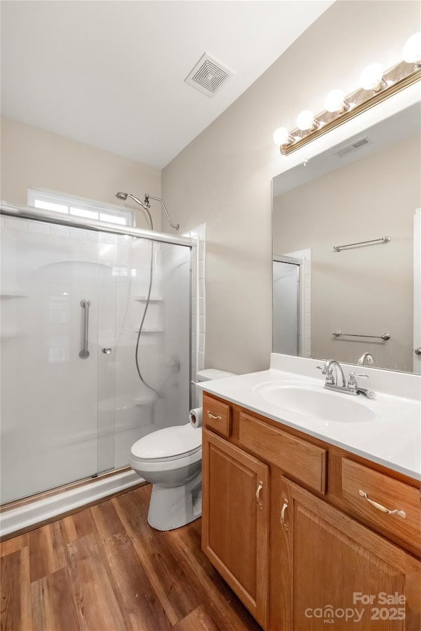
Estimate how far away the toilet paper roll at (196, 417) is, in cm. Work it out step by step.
Endpoints: (195, 408), (195, 428)
True size ≈ 9.8 cm
Size in the image = 428 − 408 = 20 px
Focal length ≈ 280 px
Depth = focal length × true size / size in the image = 280 × 9.8 / 20 = 137.2 cm
